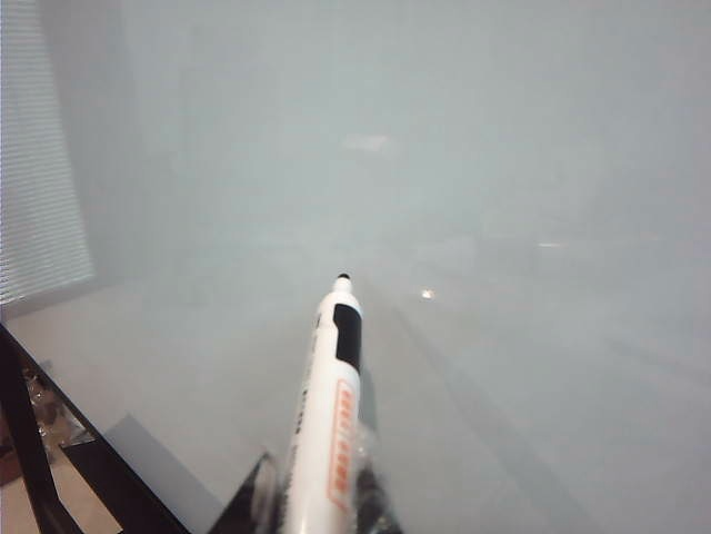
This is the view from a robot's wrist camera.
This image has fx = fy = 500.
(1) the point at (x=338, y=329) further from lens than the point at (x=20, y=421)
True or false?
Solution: False
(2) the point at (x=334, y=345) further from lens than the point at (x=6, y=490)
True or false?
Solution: False
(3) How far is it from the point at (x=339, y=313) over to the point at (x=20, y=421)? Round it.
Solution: 105cm
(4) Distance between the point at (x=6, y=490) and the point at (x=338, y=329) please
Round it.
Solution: 139cm
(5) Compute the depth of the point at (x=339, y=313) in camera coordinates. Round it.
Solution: 15cm
